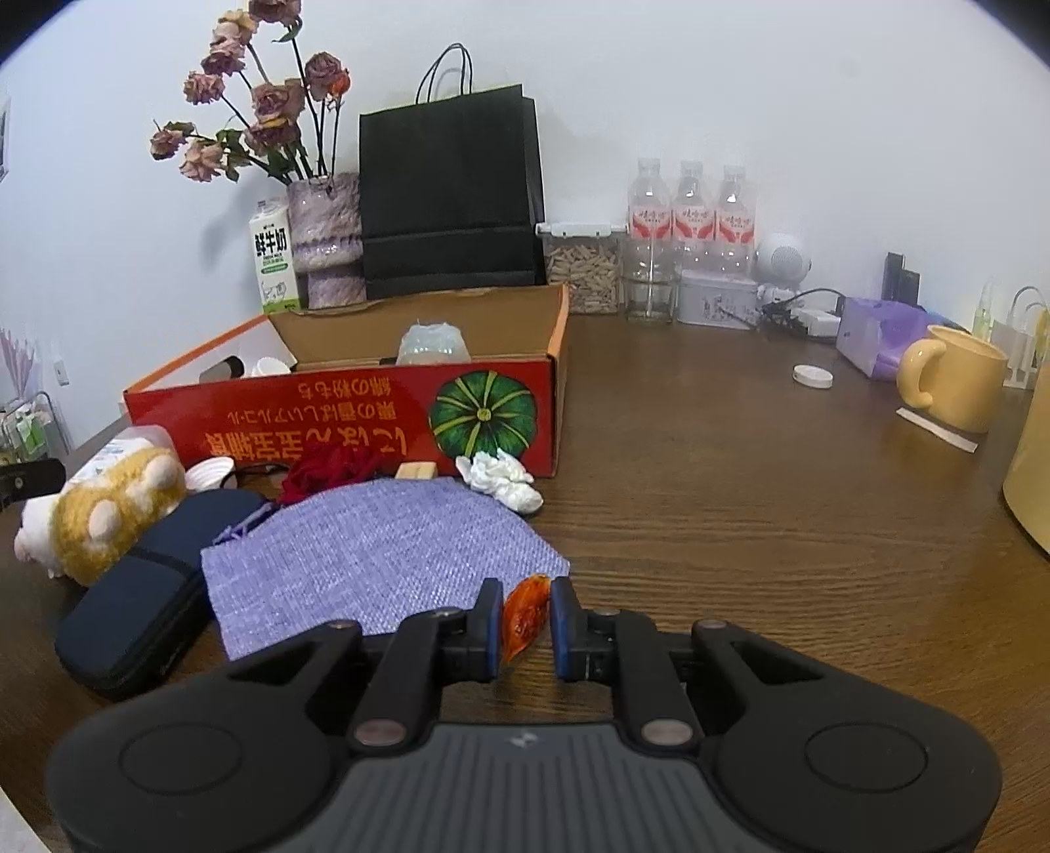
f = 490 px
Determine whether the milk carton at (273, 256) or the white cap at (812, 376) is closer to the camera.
the white cap
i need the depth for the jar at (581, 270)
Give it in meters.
0.622 m
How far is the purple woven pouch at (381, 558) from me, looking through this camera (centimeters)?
20.1 cm
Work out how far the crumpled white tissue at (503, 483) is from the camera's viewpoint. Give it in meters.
0.243 m
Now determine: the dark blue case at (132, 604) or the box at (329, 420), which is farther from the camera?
the box
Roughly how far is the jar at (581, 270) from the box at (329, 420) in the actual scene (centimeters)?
46.5 cm
